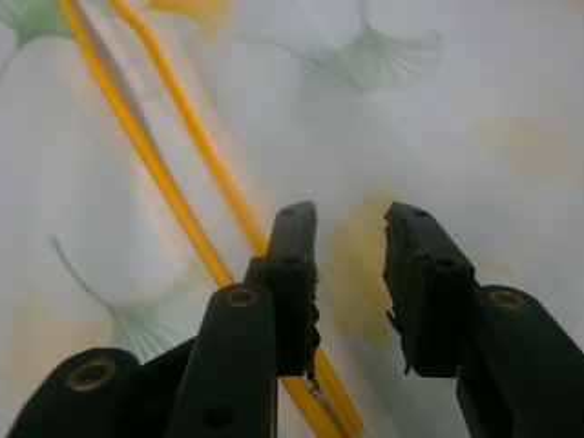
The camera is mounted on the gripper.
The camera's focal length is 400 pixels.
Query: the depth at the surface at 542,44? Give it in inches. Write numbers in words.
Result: Seven inches
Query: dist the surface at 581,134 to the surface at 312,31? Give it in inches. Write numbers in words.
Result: Five inches
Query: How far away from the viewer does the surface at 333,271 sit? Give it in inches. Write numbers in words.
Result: Six inches
